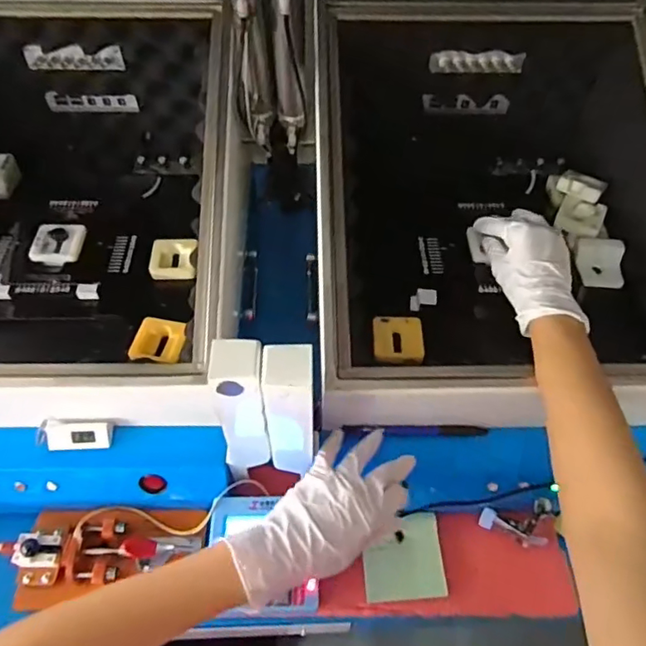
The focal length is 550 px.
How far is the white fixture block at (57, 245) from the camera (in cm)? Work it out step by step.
Opposite edges: (30, 245), (83, 245)
True size ~ 5.8 cm
Size in the image = 83 - 30 = 53 px
Distance = focal length * true size / size in the image = 550 * 5.8 / 53 = 60.2 cm
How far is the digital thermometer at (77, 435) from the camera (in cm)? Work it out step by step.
Opposite edges: (42, 431), (113, 431)
True size ~ 6.8 cm
Size in the image = 113 - 42 = 71 px
Distance = focal length * true size / size in the image = 550 * 6.8 / 71 = 52.7 cm
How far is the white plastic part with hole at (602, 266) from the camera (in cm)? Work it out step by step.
Opposite edges: (599, 238), (599, 288)
True size ~ 5.6 cm
Size in the image = 288 - 238 = 50 px
Distance = focal length * true size / size in the image = 550 * 5.6 / 50 = 61.6 cm
